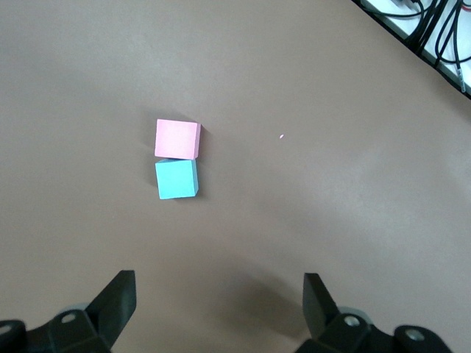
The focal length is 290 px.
Is the light blue block at <177, 176> wider than what fits between fingers that open to 0.03 m?
yes
Does the small pink foam block at <177, 137> exceed the width that fits between gripper fingers opened to 0.09 m?
no
